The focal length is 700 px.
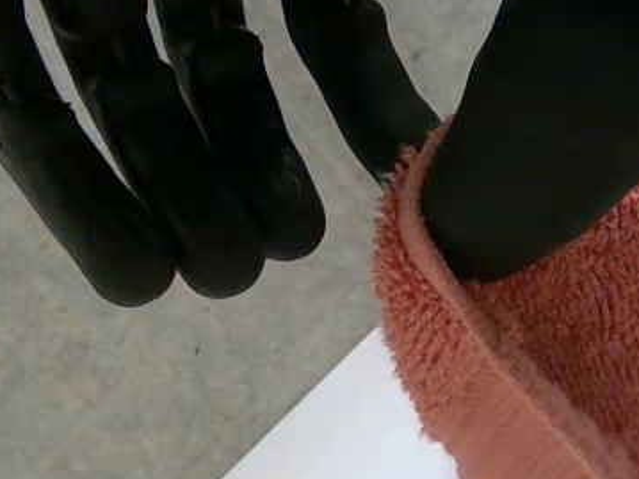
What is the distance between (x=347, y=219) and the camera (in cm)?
67.0

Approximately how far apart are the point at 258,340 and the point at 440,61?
1.078 feet

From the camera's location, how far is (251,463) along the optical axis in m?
0.585

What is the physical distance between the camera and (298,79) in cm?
65.8

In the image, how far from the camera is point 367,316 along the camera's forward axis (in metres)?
0.672

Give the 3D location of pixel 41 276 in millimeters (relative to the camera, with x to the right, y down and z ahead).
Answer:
(-229, 31, 568)

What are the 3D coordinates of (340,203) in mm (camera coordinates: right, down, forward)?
(20, -32, 669)

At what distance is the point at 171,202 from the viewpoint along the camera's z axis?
0.121 meters

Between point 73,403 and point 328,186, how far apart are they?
0.301 meters

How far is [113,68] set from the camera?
0.407 feet

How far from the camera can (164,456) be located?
59.7 centimetres

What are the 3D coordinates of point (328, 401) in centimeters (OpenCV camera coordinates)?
(0.8, 13.9, 58.9)

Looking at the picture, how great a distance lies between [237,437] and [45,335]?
19.1cm

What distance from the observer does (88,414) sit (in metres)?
0.576

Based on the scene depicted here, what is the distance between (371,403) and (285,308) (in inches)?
5.72

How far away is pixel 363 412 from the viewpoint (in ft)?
1.724

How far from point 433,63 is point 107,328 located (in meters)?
0.402
